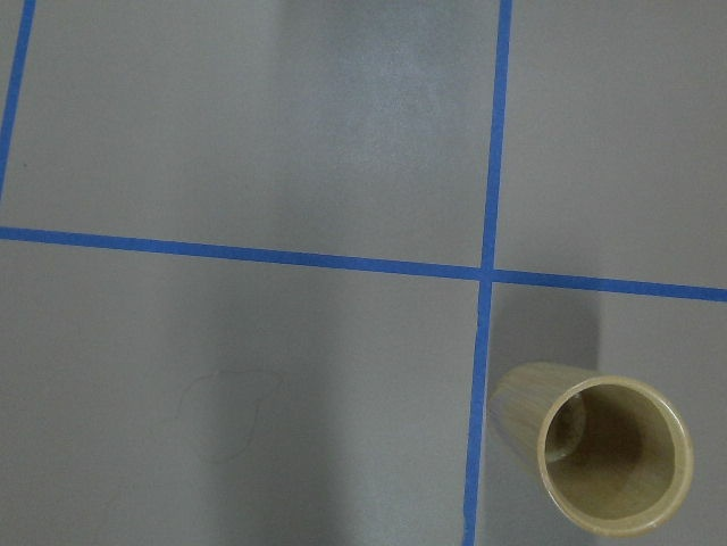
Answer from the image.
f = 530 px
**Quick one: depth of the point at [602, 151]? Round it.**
Around 42cm

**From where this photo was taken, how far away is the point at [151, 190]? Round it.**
Around 42cm

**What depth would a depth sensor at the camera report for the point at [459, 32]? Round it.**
Around 43cm

